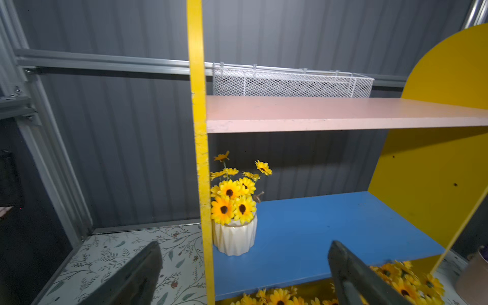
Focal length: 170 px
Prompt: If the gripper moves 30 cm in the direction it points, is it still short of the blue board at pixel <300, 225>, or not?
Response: No.

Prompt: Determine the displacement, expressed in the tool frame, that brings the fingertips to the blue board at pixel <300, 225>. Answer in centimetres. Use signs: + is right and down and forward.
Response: +13.5, +24.1, +22.8

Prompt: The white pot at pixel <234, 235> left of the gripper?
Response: Yes.

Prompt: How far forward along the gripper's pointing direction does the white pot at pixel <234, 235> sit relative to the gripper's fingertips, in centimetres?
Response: 15.0

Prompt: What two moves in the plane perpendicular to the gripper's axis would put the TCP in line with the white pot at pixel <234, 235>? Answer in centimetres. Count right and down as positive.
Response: -1.7, +17.8

